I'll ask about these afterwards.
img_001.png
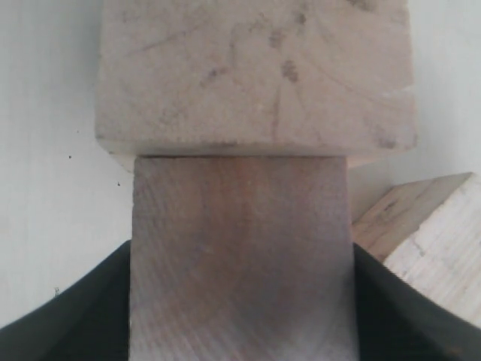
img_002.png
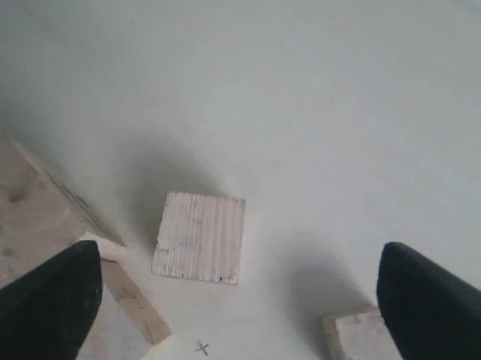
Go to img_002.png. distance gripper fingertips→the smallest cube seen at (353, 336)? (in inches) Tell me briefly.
Something like 5 in.

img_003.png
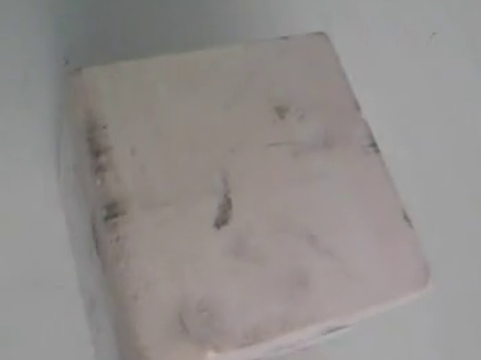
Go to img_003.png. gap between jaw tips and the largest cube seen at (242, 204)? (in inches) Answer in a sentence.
The largest cube seen at (242, 204) is 2 in away.

